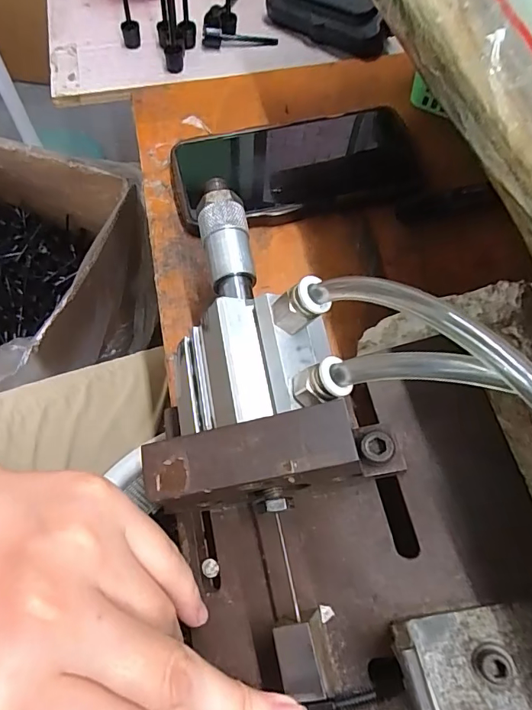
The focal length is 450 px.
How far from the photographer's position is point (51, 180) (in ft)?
2.340

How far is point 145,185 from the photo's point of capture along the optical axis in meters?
0.314

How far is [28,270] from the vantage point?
0.840 m

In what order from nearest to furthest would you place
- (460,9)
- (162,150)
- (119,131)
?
(460,9) → (162,150) → (119,131)

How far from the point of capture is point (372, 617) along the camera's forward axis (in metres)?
0.183

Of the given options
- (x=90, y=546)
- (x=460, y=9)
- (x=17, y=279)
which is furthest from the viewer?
(x=17, y=279)

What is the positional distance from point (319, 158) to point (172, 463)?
15.39 inches

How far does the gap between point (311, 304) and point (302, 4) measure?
348 mm

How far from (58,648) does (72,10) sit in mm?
490

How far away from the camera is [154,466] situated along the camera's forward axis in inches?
5.85

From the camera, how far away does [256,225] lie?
0.304 m

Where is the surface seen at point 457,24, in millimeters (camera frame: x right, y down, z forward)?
(66, -117, 170)

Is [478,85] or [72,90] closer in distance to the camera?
[478,85]

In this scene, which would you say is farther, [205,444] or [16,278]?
[16,278]

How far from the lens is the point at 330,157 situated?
1.501ft

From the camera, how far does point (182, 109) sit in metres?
0.343

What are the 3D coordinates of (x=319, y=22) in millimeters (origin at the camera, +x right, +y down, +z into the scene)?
(40, -274, 383)

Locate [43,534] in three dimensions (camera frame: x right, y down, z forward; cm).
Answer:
(-6.5, 5.1, 12.2)

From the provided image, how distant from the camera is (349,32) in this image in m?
0.371

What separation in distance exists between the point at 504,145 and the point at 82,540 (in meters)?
0.175

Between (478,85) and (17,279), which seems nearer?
(478,85)

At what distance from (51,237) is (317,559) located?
33.33 inches

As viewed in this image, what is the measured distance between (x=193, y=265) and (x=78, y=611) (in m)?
0.218
